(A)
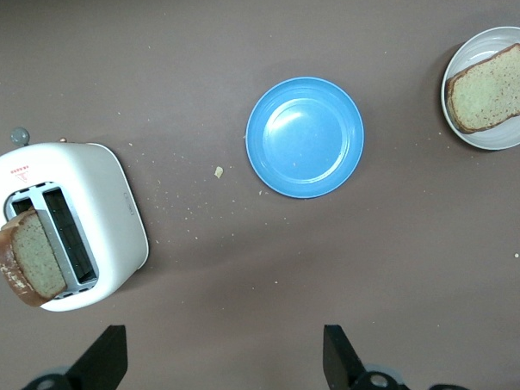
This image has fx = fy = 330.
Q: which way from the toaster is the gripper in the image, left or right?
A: Right.
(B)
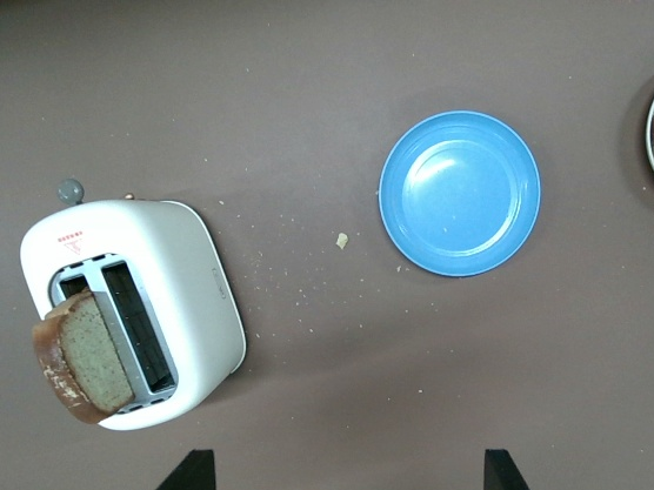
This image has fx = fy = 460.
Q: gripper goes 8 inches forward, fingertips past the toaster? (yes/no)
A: No.
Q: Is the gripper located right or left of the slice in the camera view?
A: Right.
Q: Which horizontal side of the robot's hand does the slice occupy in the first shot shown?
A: Left.
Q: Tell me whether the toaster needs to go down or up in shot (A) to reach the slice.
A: Down.
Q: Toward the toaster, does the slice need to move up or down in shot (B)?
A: Up.
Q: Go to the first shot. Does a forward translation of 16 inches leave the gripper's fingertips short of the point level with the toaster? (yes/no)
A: No.
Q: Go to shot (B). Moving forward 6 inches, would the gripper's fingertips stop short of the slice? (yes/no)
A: Yes.
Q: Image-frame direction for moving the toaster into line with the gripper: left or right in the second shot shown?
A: Right.
